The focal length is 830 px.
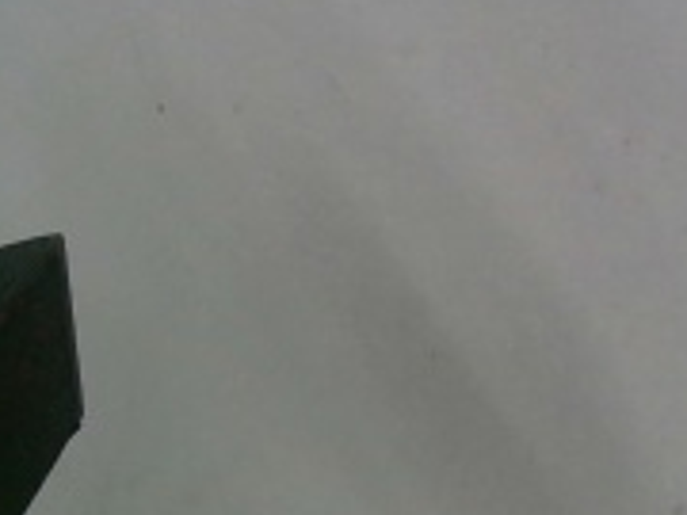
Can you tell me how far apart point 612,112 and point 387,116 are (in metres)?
0.046

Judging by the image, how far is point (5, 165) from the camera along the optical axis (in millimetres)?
178

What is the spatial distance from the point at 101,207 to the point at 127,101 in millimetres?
23

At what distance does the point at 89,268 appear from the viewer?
0.580 feet

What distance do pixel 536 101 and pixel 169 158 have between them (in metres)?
0.077

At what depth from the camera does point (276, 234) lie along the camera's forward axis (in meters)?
0.174

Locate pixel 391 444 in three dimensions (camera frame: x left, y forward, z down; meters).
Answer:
(-0.010, 0.173, 0.038)

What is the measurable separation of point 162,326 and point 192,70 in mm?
54

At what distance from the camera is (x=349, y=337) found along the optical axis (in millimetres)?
173

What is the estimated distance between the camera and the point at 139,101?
0.575 ft

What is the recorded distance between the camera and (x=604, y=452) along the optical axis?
0.170m

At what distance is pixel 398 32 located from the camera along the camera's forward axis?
17.1 centimetres

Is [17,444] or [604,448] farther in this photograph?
[604,448]

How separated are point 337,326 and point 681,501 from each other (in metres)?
0.079

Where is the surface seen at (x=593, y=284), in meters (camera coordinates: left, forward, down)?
(-0.051, 0.169, 0.005)

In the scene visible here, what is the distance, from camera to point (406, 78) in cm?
17.1

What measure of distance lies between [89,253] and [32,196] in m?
0.017

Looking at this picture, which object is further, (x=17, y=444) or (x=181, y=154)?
(x=181, y=154)

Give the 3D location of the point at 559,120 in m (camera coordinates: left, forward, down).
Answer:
(-0.045, 0.169, -0.028)

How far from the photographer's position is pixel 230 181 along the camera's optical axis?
0.572ft

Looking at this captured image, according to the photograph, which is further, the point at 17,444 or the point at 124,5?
the point at 124,5
